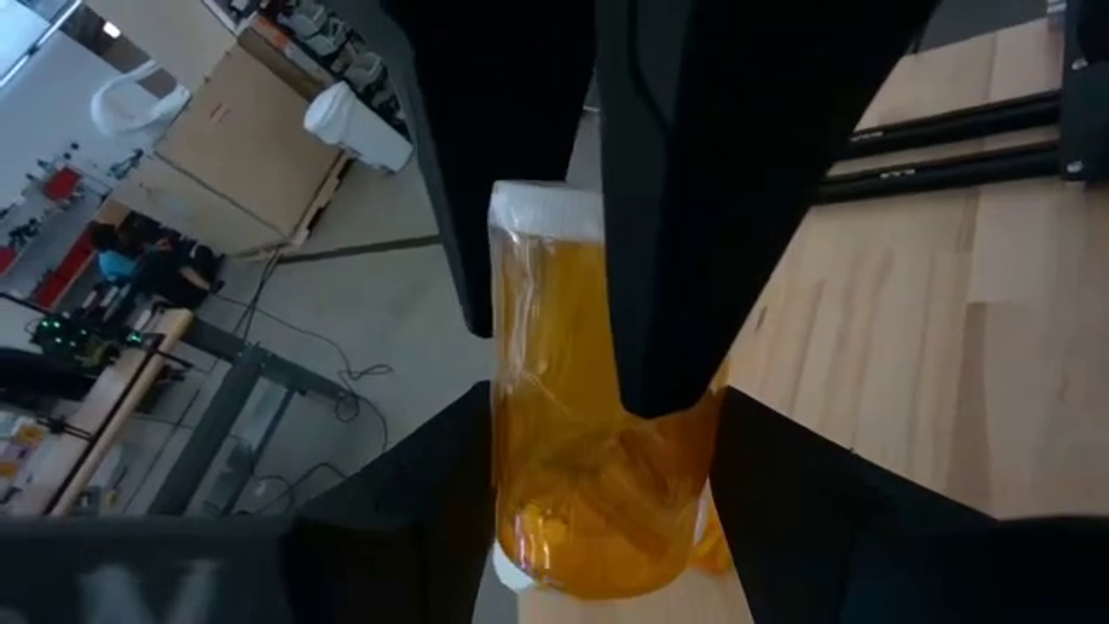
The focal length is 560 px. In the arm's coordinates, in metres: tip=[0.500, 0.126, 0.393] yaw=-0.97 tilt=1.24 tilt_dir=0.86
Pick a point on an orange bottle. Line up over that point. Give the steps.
Orange bottle: at (555, 416)
Spot straight below the gripper: (609, 414)
Gap right in the image ≈ 0.003 m
Gap up in the image ≈ -0.014 m
Image right, in the arm's axes = (cos(yaw), sin(yaw)) = (cos(-0.97), sin(-0.97)) = (0.565, -0.825)
Image up, in the arm's axes = (-sin(yaw), cos(yaw)) = (0.825, 0.565)
Move = gap right × image right + gap up × image up = 0.003 × (0.565, -0.825) + (-0.014) × (0.825, 0.565) = (-0.010, -0.010) m
Target = tip + move = (0.500, 0.126) + (-0.010, -0.010) = (0.490, 0.116) m
Length of the move = √((-0.010)² + (-0.010)²) = 0.014 m
Lined up before the move (within 0.02 m)? 0.014 < 0.02, so yes
